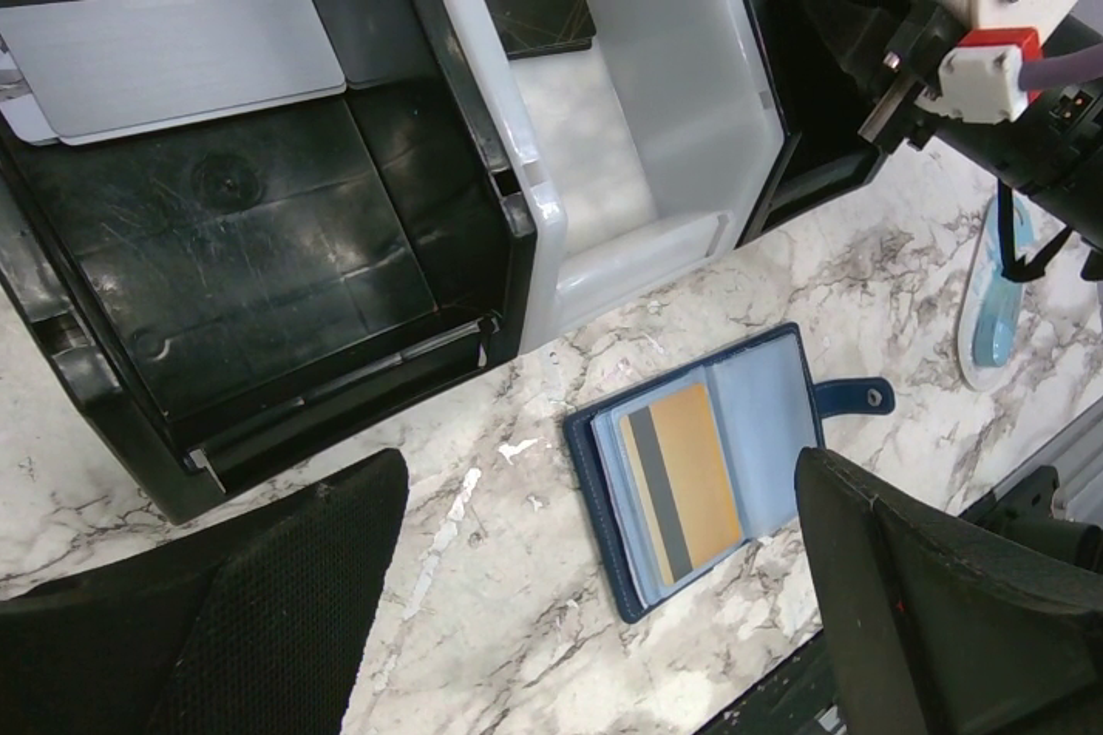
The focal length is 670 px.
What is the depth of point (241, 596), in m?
0.085
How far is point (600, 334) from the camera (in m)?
0.308
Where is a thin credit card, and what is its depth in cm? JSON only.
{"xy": [669, 431], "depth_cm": 31.8}
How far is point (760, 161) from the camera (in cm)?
26.8
